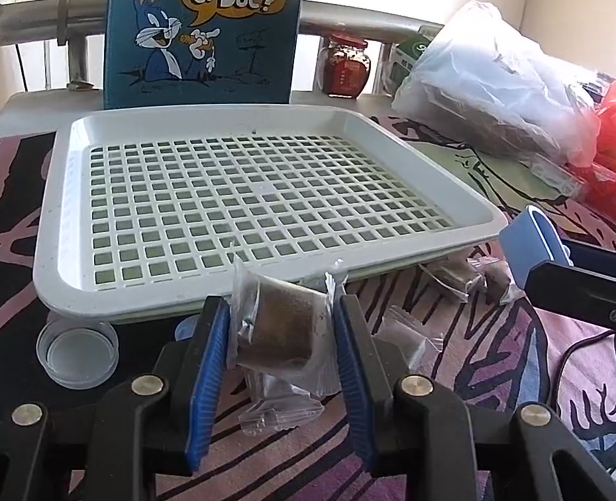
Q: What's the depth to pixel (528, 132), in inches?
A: Around 19.0 in
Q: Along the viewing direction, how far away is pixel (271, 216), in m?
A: Around 0.283 m
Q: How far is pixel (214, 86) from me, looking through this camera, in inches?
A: Around 19.2 in
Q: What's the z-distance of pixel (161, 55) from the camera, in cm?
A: Around 43.9 cm
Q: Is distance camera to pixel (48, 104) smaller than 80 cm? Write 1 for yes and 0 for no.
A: 1
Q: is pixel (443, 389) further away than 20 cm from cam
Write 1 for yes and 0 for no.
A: 0
